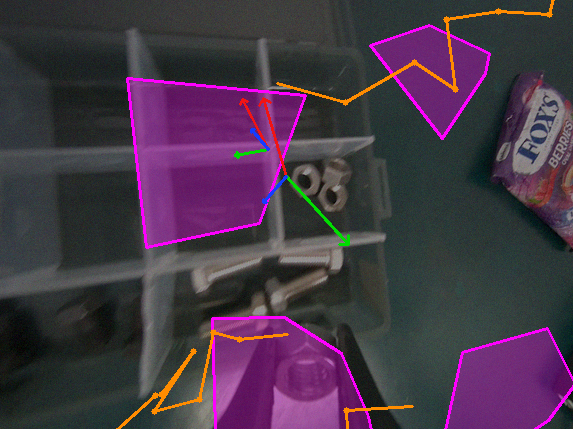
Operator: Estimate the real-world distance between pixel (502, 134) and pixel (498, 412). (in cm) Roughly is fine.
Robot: 27
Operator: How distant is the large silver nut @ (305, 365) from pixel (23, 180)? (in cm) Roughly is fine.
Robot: 18
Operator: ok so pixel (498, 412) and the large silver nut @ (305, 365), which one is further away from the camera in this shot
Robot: pixel (498, 412)
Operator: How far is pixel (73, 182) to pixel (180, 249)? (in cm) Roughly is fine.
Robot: 8
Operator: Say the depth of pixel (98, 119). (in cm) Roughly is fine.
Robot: 18
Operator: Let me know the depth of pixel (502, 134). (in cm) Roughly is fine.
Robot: 24
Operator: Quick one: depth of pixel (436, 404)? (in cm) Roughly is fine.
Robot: 23
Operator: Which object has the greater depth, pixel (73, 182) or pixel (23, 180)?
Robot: pixel (73, 182)
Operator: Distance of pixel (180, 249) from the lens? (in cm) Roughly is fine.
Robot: 19
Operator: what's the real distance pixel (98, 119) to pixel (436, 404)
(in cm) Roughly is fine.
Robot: 37
